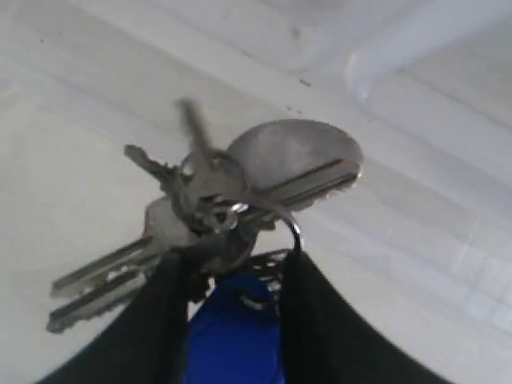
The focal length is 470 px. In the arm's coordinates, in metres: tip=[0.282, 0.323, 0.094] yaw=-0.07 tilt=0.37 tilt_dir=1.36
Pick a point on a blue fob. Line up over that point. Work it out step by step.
Blue fob: pixel (233, 353)
Where the gripper would land: (234, 283)
Error right in the image ≈ -0.001 m
Error up in the image ≈ -0.011 m
Image right, in the arm's axes = (cos(yaw), sin(yaw)) = (cos(-0.07), sin(-0.07)) = (0.998, -0.070)
Image up, in the arm's axes = (-sin(yaw), cos(yaw)) = (0.070, 0.998)
Move = error right * image right + error up * image up = -0.001 * (0.998, -0.070) + (-0.011) * (0.070, 0.998) = (-0.002, -0.011) m
New position = tip + move = (0.282, 0.323) + (-0.002, -0.011) = (0.280, 0.312) m
Length of the move = sqrt((-0.002)^2 + (-0.011)^2) = 0.011 m
Lined up before the move (within 0.02 m)? 0.011 < 0.02, so yes
